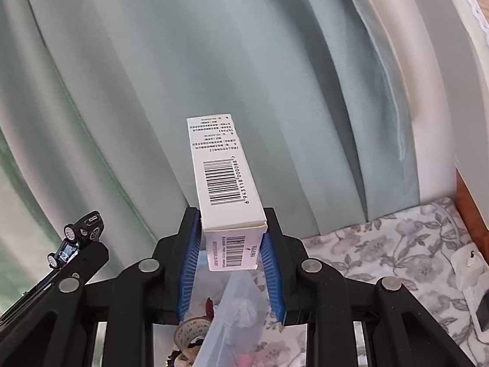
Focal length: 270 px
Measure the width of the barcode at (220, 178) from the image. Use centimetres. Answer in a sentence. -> The barcode at (220, 178) is roughly 1.4 centimetres across.
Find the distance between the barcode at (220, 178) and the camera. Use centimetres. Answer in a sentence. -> From where the picture was taken, the barcode at (220, 178) is about 12.6 centimetres away.
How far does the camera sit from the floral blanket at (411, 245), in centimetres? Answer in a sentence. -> The floral blanket at (411, 245) sits 40.2 centimetres from the camera.
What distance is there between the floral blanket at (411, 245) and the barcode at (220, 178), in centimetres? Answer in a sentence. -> From the floral blanket at (411, 245) to the barcode at (220, 178) it is 49.0 centimetres.
